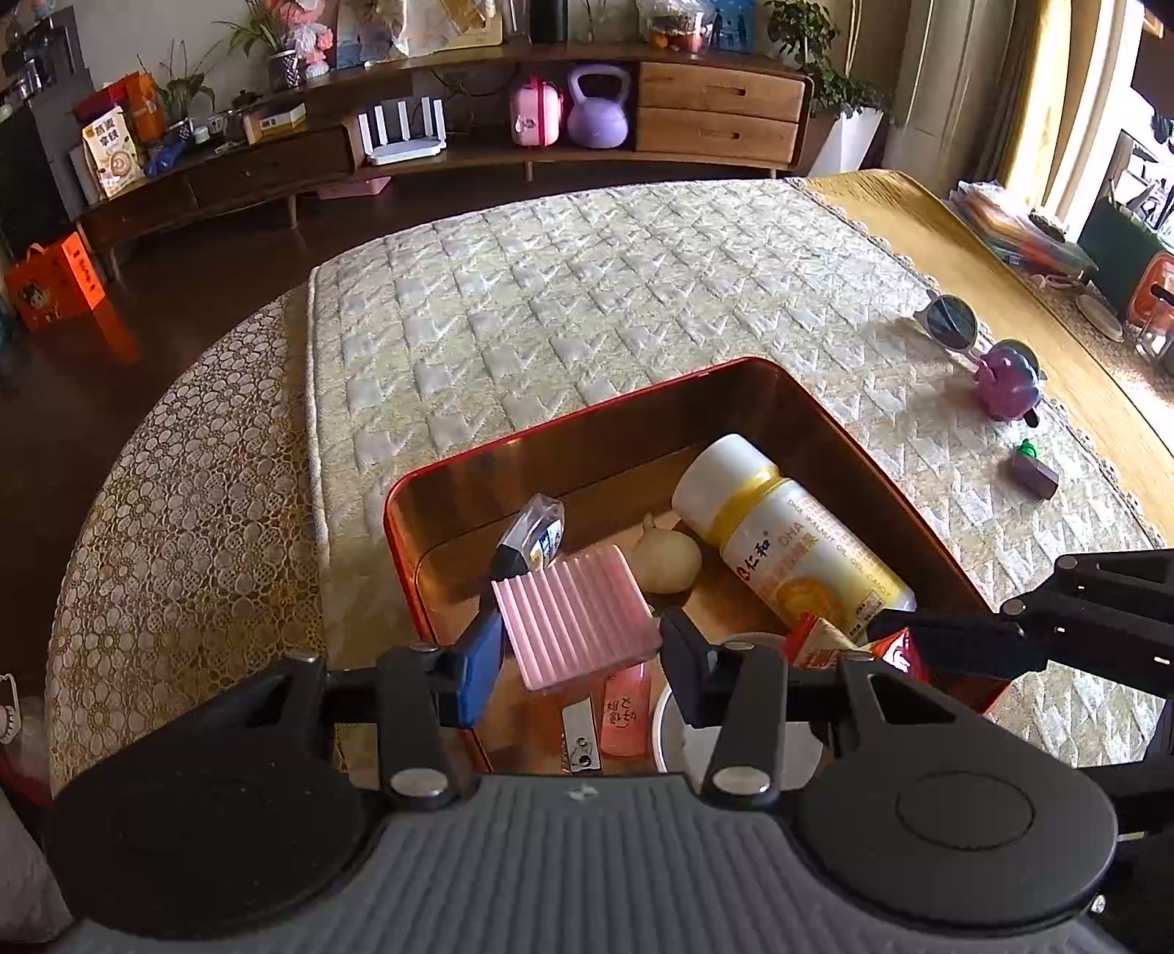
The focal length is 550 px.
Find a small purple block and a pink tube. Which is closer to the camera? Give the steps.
Small purple block: pixel (1032, 473), depth ~ 26.3 cm
Pink tube: pixel (624, 708), depth ~ 18.3 cm
Depths: 18.3 < 26.3
Closer to the camera: pink tube
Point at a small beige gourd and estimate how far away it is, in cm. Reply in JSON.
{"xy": [664, 561], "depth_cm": 21.4}
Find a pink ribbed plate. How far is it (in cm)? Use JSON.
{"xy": [573, 616], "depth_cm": 14.7}
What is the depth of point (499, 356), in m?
0.328
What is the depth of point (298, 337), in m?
0.353
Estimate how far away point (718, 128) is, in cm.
130.8
